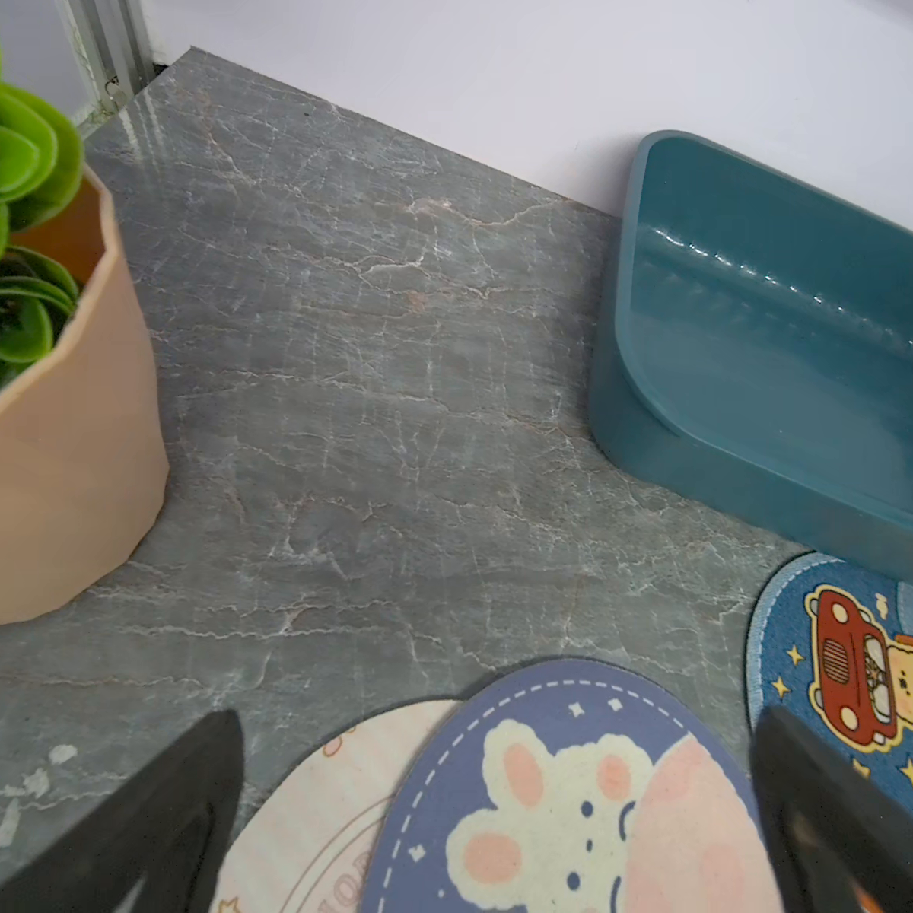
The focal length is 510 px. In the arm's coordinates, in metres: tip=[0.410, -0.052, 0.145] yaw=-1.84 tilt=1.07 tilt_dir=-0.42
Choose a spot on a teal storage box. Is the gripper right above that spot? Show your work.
Teal storage box: at (850, 388)
Going straight down, the gripper lands at: (393, 776)
Offset right in the picture ≈ 0.315 m
Offset up in the picture ≈ 0.235 m
Picture right, in the arm's axes = (cos(yaw), sin(yaw)) = (cos(-1.84), sin(-1.84)) = (-0.266, -0.964)
Picture up, in the arm's axes = (-sin(yaw), cos(yaw)) = (0.964, -0.266)
Move = offset right × picture right + offset up × picture up = 0.315 × (-0.266, -0.964) + 0.235 × (0.964, -0.266) = (0.143, -0.366) m
New position = tip + move = (0.410, -0.052) + (0.143, -0.366) = (0.553, -0.418) m
Distance to move = √(0.143² + (-0.366)²) = 0.393 m
Lined up (within 0.02 m)? 0.393 ≥ 0.02, so no
